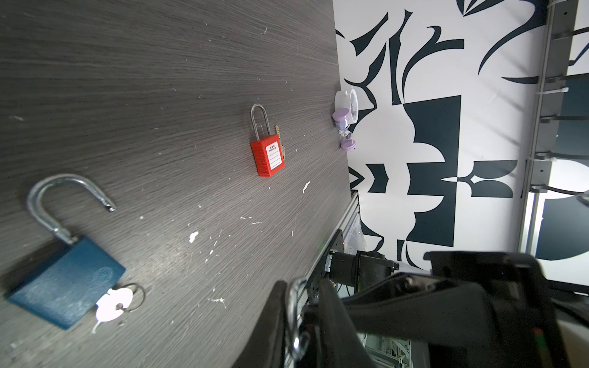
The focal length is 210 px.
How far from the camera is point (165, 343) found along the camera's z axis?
7.02 inches

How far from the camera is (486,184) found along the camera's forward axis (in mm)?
555

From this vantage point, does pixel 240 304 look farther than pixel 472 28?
No

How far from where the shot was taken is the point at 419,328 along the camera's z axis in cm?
8.6

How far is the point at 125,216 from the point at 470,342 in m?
0.213

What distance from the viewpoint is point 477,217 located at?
588 mm

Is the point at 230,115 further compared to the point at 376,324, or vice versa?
the point at 230,115

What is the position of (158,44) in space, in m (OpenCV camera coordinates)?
(-0.121, -0.103, 0.173)

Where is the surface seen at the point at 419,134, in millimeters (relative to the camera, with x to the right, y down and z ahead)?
(338, -111, 592)

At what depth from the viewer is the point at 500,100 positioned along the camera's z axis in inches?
19.33

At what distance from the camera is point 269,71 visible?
30.3cm

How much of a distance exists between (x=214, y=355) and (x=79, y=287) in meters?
0.159

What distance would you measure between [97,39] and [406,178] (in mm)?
693

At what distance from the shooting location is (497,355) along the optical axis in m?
0.079

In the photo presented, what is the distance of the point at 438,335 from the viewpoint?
8.4 centimetres

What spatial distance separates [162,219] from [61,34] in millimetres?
129

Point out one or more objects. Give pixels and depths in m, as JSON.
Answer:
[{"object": "red lock", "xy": [267, 155], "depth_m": 0.269}, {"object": "key", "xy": [113, 303], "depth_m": 0.142}, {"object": "blue lock", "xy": [63, 280], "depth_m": 0.118}]

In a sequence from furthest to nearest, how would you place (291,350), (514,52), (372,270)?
(514,52), (372,270), (291,350)
